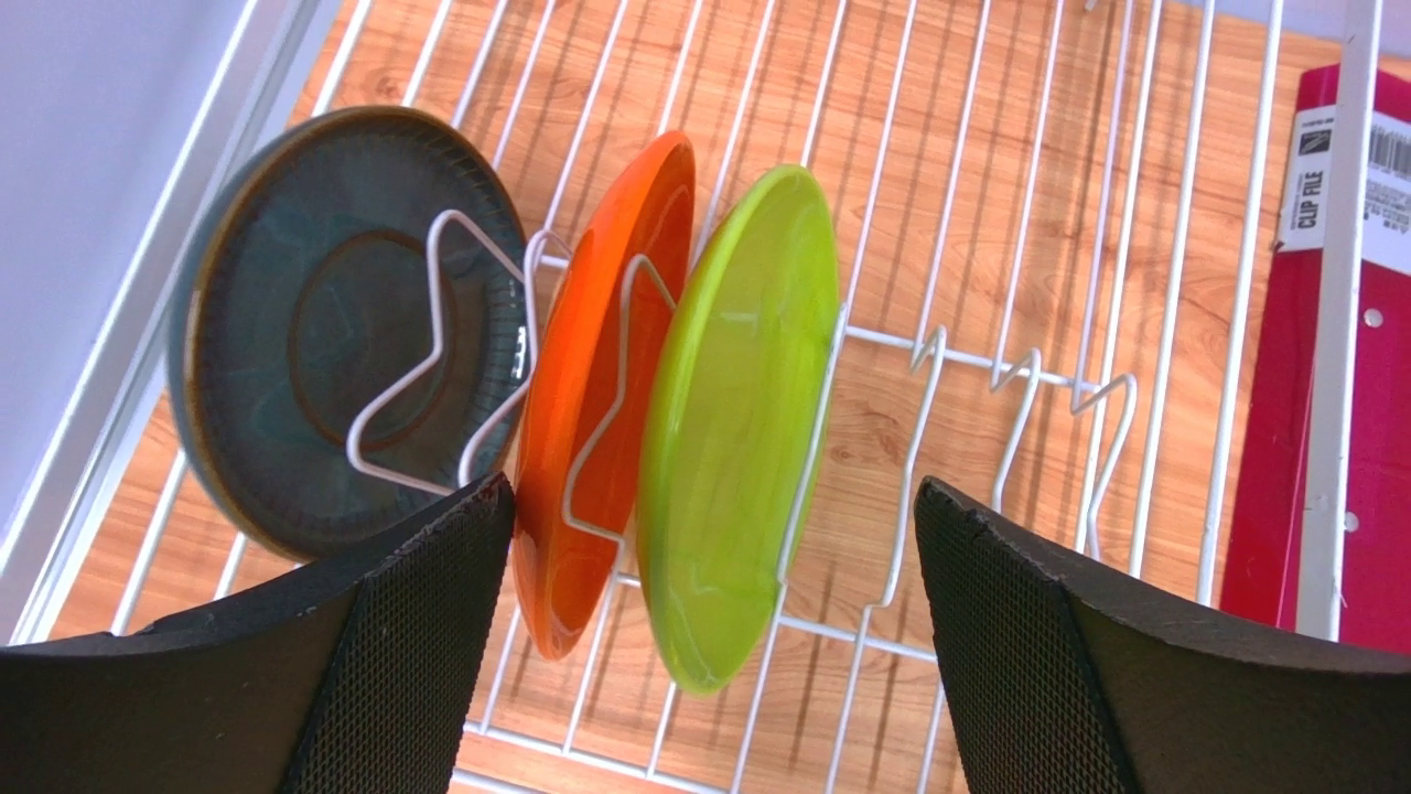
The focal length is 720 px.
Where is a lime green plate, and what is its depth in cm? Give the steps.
Location: (688, 560)
Edge pixels: (674, 678), (786, 165)
Span in pixels = √((786 − 674)² + (678 − 165)²) = 525 px
Physical span ≈ 12.7 cm
Depth = focal length × physical span / span in pixels = 720 × 12.7 / 525 = 17.4 cm
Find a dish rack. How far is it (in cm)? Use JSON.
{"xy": [1041, 147], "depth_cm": 31.8}
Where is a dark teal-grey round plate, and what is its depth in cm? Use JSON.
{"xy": [301, 310], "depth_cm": 18.9}
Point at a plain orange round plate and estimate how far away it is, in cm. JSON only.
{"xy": [560, 398], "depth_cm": 15.1}
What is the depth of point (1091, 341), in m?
0.300
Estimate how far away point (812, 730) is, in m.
0.267
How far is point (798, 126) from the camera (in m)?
0.318
